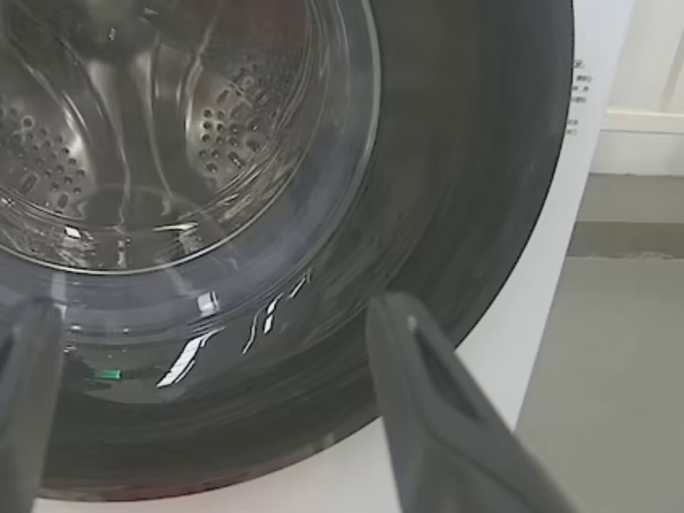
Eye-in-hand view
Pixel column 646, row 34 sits 143 cm from the camera.
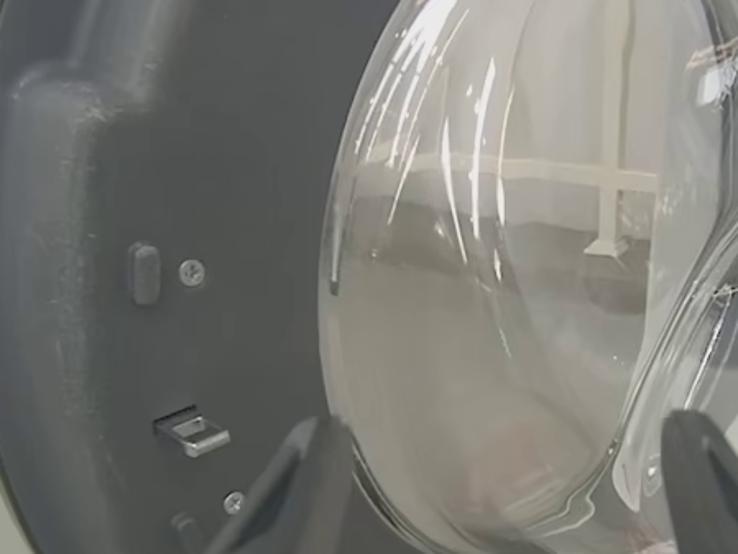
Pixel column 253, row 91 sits 22 cm from the camera.
